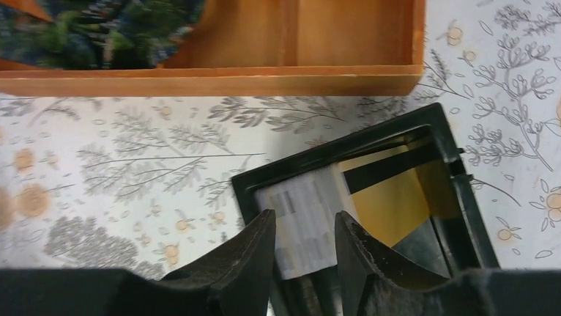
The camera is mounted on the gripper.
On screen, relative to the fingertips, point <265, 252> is lower.
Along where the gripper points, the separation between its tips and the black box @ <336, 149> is 3.8 cm.
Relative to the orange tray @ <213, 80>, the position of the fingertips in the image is lower.
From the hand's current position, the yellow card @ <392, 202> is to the right.
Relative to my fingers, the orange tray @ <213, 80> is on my left.
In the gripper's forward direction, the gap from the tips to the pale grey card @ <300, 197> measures 2.2 cm.
